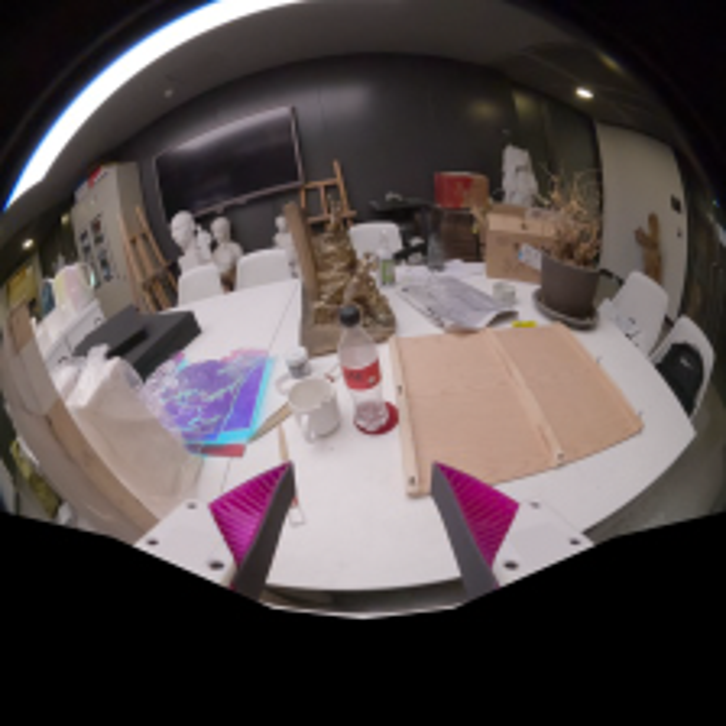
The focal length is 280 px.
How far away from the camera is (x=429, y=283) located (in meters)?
1.026

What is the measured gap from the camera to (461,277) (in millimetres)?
1096

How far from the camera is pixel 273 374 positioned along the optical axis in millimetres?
698

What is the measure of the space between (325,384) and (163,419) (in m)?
0.316

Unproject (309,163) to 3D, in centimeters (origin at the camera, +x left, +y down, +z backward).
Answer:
(49.4, -176.6, -203.8)

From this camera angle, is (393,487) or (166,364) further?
(166,364)

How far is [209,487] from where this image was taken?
0.437 meters

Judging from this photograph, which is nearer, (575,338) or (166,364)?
(575,338)

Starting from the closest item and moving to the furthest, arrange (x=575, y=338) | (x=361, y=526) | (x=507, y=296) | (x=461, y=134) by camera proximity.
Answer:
(x=361, y=526) < (x=575, y=338) < (x=507, y=296) < (x=461, y=134)

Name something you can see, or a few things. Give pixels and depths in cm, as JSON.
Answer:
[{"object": "small pale cup", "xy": [319, 413], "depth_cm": 47.7}, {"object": "iridescent sheet", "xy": [215, 397], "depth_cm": 59.9}, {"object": "brown board", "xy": [520, 397], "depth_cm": 53.2}, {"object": "dried plant", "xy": [575, 225], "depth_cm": 63.3}, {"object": "white table", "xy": [358, 487], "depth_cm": 42.9}]

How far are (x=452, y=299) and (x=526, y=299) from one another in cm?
29.9

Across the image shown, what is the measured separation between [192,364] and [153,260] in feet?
7.852

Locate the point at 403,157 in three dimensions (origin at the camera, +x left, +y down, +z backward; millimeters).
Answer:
(-351, -1853, -2056)

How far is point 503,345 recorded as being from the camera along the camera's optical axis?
0.685 meters

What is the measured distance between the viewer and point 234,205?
85.03 inches

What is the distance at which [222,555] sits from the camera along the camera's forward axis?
6.4 cm

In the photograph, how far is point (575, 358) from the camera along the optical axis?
602 mm

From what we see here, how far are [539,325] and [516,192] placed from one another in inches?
76.18
